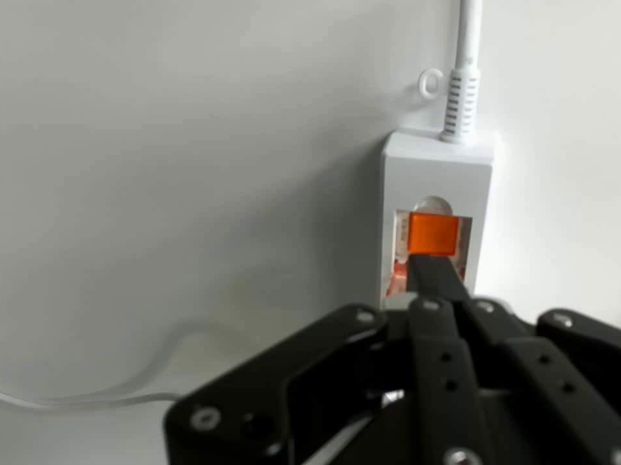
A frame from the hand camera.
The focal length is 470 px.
<question>What's the camera depth reading for the surface at (210, 398)?
a) 4.4 cm b) 2.2 cm c) 9.2 cm d) 18.8 cm</question>
<answer>c)</answer>
<question>What depth does the camera see the adapter at (441, 177) at?
a) 2.6 cm b) 10.2 cm c) 5.1 cm d) 20.4 cm</question>
<answer>d)</answer>
<question>From where this photo was taken, how far away is the surface at (521, 369)?
a) 9.1 cm b) 19.1 cm</question>
<answer>a)</answer>
<question>What is the depth value of the surface at (563, 22)?
a) 1.9 cm b) 4.1 cm c) 19.5 cm d) 8.9 cm</question>
<answer>c)</answer>
<question>For this image, determine the depth of the surface at (610, 292).
a) 16.8 cm b) 11.7 cm c) 8.1 cm d) 24.1 cm</question>
<answer>d)</answer>
<question>What's the 3D distance the adapter at (441, 177) to the surface at (521, 369)?
a) 25.9 cm b) 6.0 cm c) 12.5 cm</question>
<answer>c)</answer>
<question>In this picture, how far from the camera is the surface at (435, 273)?
a) 14.8 cm b) 24.2 cm c) 64.5 cm d) 39.5 cm</question>
<answer>a)</answer>
